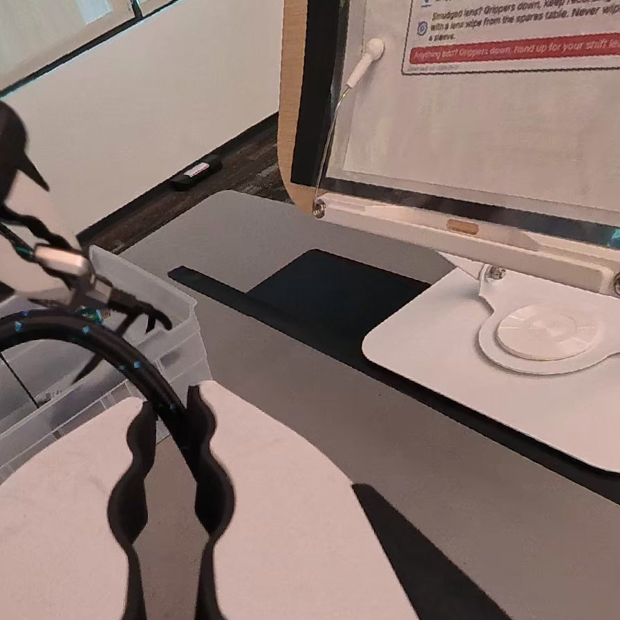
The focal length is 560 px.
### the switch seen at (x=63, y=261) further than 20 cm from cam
yes

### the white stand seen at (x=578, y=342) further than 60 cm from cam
no

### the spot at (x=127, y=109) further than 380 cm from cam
no

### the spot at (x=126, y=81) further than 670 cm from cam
no

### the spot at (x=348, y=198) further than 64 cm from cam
no

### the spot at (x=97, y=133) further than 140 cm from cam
yes

